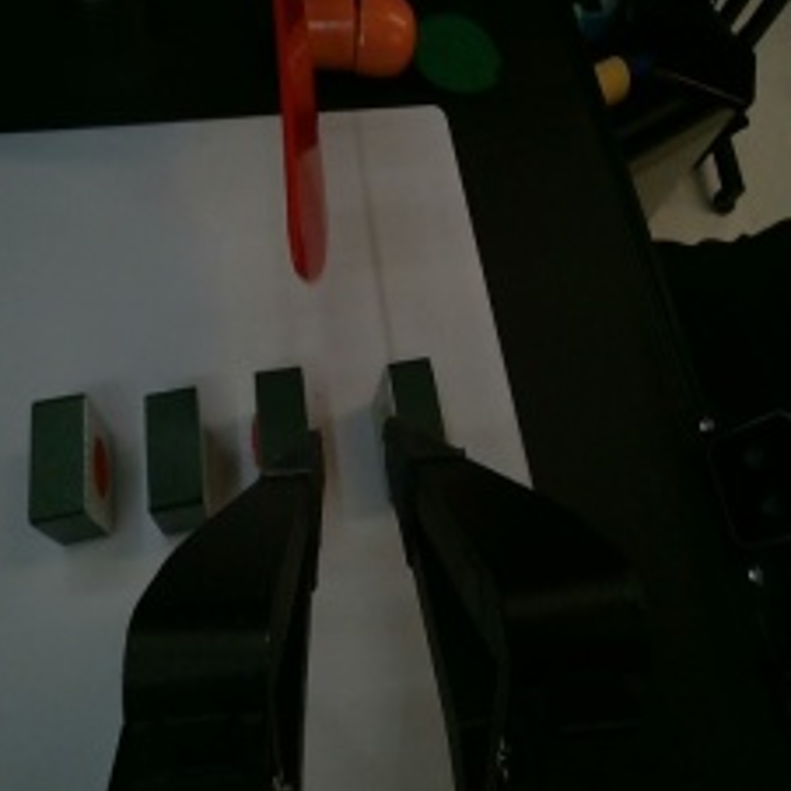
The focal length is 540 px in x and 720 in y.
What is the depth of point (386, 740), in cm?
19.5
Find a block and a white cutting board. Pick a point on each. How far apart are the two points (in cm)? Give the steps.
Block: at (71, 481), depth ~ 17.4 cm
White cutting board: at (120, 264), depth ~ 23.9 cm
Difference in the image plane ~ 6.3 cm
Depth difference = 23.9 - 17.4 = 6.5 cm
Distance = sqrt(difference in the image plane**2 + depth difference**2) = sqrt(6.3**2 + 6.5**2) = 9.1 cm
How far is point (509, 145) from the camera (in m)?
0.286
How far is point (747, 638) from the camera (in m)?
0.223
